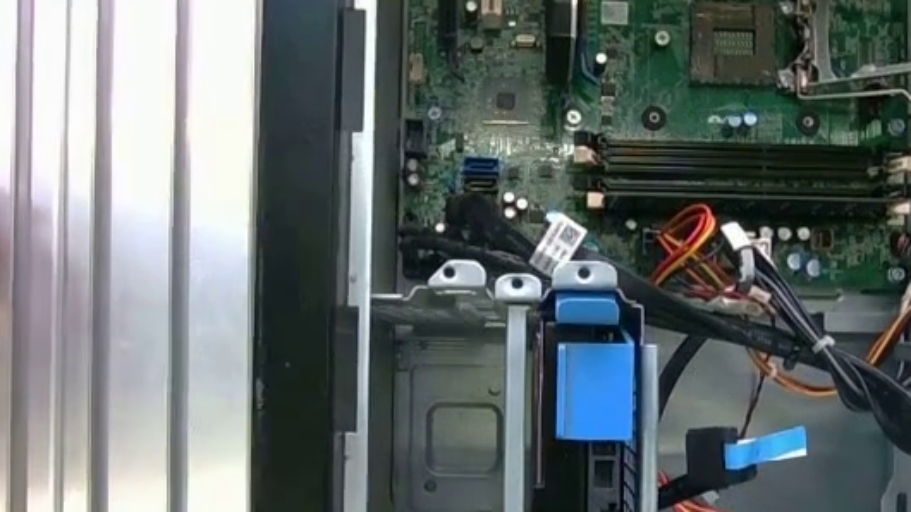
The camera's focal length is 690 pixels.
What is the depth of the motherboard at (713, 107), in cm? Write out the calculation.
Physical span ≈ 24.2 cm
Edge pixels: (405, 104), (907, 110)
Span in the image = √((907 - 405)² + (110 - 104)²) = 502 px
Depth = focal length · physical span / span in the image = 690 · 24.2 / 502 = 33.3 cm
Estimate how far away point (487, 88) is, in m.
0.327
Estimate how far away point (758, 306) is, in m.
0.282
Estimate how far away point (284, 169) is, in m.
0.167
